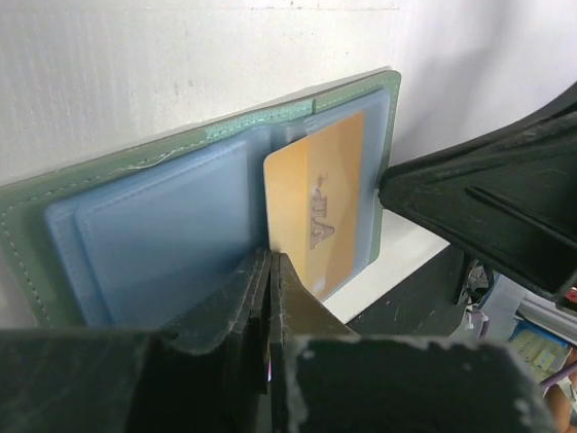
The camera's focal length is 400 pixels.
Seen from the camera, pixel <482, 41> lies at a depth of 22.7 centimeters.
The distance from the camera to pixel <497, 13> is 22.6 centimeters.
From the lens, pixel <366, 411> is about 3.0 centimeters away.
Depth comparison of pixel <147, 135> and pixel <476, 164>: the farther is pixel <476, 164>.
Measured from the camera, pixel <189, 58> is 10.9 centimeters away.
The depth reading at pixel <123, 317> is 11.9 centimeters.
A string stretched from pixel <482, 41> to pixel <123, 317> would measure 23.2 centimeters.
